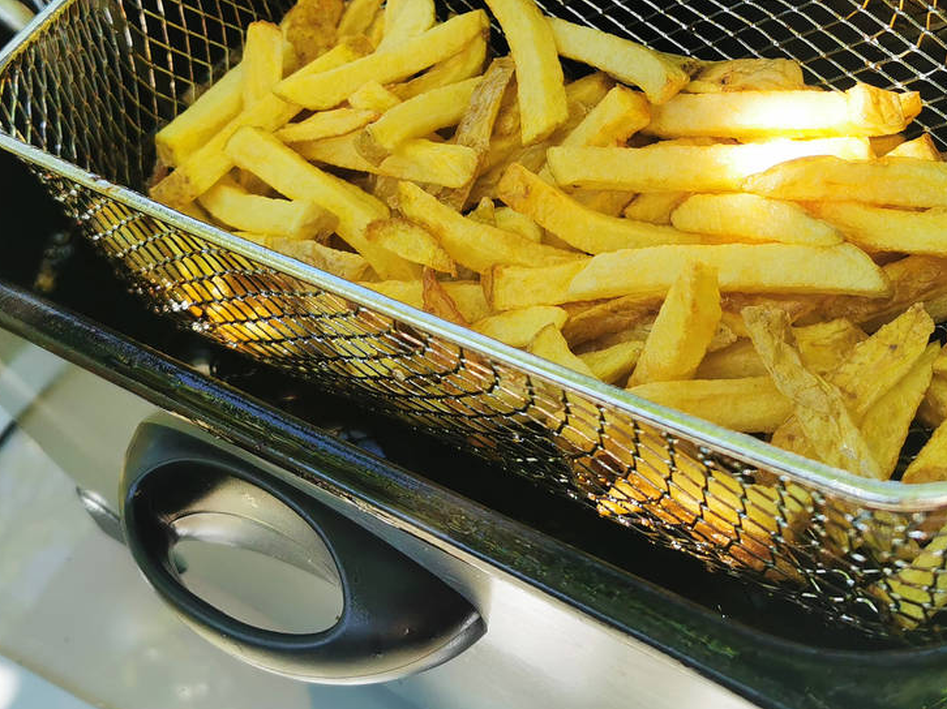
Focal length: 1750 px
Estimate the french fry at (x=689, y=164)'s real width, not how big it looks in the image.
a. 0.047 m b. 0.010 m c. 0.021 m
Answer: b
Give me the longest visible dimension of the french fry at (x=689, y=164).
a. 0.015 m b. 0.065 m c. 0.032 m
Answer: b
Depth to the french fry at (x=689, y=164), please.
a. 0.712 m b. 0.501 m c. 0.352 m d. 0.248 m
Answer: c
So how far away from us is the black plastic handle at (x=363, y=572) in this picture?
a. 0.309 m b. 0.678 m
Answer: a
